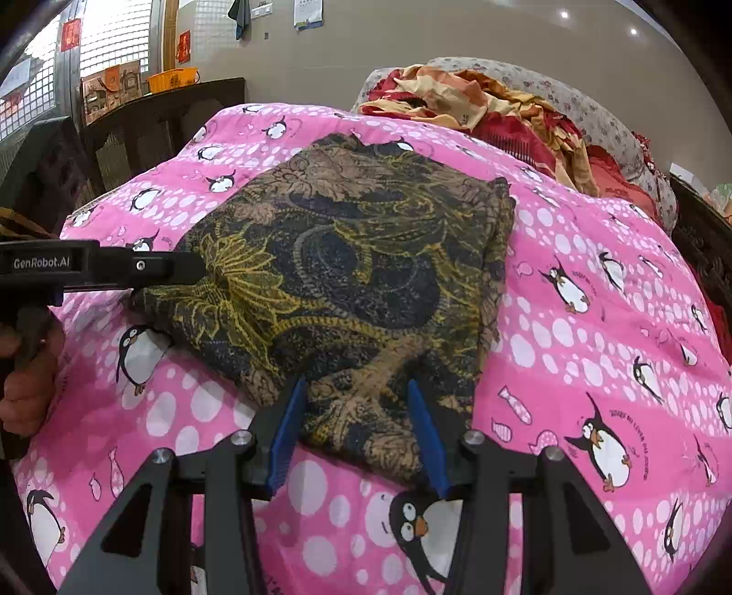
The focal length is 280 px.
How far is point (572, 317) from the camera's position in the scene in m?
0.17

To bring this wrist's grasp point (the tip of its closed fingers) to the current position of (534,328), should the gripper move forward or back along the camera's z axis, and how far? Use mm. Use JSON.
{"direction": "forward", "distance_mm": 27}

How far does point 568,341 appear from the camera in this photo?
0.495ft

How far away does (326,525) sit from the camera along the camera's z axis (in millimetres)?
76

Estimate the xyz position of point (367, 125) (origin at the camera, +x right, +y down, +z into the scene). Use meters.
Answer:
(0.018, -0.255, 0.322)

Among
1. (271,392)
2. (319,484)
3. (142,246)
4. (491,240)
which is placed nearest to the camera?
(319,484)

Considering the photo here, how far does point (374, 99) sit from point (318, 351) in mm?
755

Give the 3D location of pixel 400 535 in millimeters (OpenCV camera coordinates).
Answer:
(16, 77, 74)

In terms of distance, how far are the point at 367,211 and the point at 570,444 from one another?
186 millimetres

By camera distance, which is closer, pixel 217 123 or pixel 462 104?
pixel 217 123

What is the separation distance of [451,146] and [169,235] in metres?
0.35

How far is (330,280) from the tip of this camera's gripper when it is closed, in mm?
53

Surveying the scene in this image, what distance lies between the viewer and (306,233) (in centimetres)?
15.6

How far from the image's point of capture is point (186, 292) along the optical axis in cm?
13.5

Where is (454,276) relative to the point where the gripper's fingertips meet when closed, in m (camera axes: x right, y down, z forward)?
(0.048, -0.054, 0.004)

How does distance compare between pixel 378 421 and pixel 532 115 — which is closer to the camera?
pixel 378 421

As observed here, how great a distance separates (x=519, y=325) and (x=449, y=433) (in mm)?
113

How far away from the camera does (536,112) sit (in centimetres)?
52.8

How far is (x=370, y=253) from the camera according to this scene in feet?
0.47

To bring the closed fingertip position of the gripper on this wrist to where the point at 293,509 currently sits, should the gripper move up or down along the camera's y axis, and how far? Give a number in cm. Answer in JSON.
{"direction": "down", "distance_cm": 3.3}

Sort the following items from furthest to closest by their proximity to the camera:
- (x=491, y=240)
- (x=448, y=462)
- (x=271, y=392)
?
(x=491, y=240) → (x=271, y=392) → (x=448, y=462)

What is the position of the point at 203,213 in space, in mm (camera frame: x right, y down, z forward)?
(-151, -99, 239)

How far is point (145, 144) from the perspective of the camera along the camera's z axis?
1120mm

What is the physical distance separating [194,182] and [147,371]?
0.27 m

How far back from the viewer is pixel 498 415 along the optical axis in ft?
0.38

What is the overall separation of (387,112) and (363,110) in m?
0.04

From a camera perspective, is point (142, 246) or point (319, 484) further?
point (142, 246)
